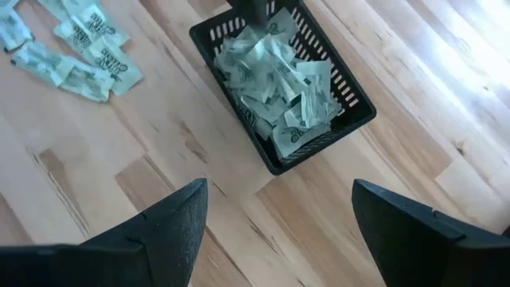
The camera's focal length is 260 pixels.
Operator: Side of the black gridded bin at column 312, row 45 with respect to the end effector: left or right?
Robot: Right
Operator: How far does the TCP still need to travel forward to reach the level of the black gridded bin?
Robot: About 18.2 centimetres
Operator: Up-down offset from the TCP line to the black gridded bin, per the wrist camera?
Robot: 5.7 centimetres up
